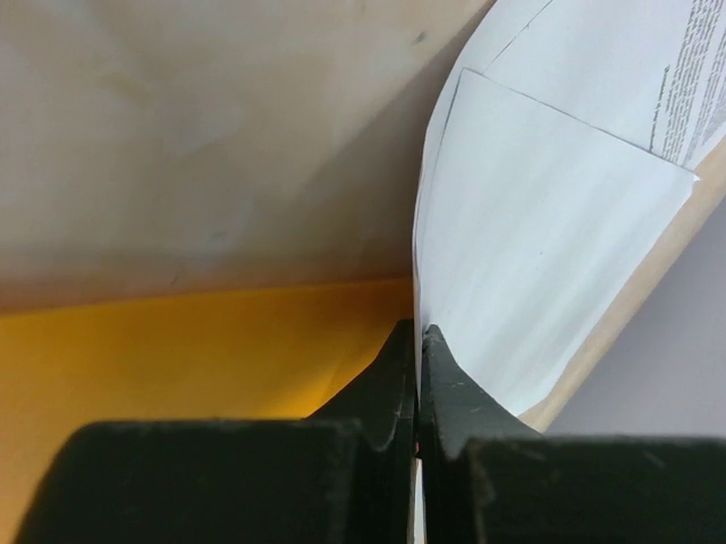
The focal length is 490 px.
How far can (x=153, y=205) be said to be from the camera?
0.272 feet

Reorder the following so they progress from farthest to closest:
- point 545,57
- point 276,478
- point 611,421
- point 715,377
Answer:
point 611,421 > point 715,377 > point 545,57 > point 276,478

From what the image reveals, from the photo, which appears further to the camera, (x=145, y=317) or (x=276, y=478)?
(x=145, y=317)

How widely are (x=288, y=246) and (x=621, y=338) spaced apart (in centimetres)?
52.2

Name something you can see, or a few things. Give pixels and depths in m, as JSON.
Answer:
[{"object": "folder", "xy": [154, 351], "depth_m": 0.099}, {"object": "sheet", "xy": [540, 249], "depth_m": 0.200}]

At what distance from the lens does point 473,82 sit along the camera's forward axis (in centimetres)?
11.2

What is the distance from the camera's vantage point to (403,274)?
144mm

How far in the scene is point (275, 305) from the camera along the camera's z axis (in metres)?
0.114

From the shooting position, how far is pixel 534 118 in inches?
5.43

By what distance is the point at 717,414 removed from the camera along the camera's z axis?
0.461 m

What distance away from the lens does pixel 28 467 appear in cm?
9.5

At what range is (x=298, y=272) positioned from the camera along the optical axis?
0.377 ft

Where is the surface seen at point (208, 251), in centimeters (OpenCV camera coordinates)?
(-2.9, -0.4, 9.5)

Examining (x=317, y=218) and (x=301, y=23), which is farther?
(x=317, y=218)

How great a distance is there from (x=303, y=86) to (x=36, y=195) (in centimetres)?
4.3

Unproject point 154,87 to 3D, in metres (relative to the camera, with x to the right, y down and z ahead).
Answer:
(-0.029, -0.026, 0.072)

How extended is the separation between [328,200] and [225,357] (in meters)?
0.042

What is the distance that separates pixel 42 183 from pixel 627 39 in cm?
15.8
